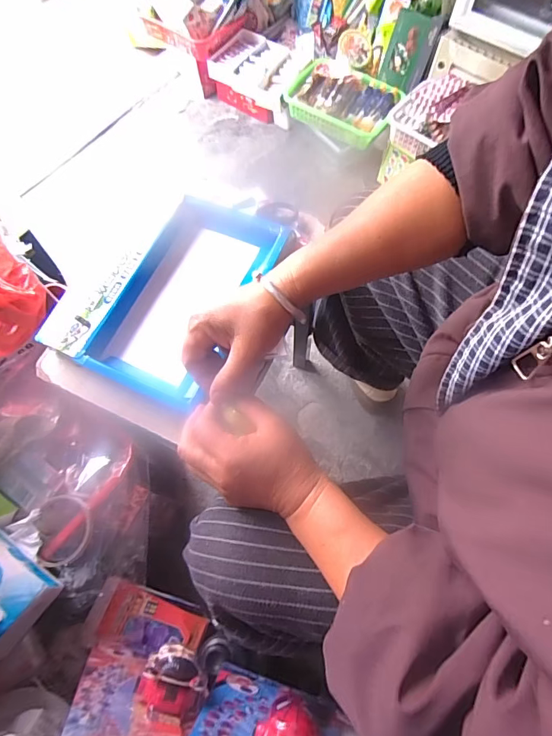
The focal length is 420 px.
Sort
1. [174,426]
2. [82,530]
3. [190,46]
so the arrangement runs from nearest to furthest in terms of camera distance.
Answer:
[174,426]
[82,530]
[190,46]

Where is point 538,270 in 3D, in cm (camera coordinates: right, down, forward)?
(12.4, -4.6, 19.6)

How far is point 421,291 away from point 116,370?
13.95 inches

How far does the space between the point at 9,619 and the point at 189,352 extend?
1.124 ft

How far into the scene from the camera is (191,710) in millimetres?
396

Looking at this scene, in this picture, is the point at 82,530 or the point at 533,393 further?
the point at 82,530

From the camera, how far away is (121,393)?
441 mm

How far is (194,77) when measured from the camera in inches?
47.51

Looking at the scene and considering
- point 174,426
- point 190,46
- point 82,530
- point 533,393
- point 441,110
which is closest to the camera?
point 533,393

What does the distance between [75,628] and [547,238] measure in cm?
65.0

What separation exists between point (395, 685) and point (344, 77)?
124.5 centimetres

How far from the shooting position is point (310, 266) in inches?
13.30

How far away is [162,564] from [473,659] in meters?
0.58

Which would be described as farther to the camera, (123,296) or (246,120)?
(246,120)

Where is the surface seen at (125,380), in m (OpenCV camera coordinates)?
(-0.156, 0.013, 0.433)

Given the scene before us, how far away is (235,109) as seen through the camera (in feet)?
4.04

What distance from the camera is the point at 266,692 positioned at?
0.47 metres

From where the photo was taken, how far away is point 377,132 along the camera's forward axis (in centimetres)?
100.8

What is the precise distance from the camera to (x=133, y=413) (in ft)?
1.45

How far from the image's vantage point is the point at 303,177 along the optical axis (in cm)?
115.0

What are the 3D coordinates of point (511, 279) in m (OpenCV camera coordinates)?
(0.120, -0.045, 0.211)

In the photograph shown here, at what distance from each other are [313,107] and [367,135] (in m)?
0.17

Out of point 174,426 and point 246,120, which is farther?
point 246,120
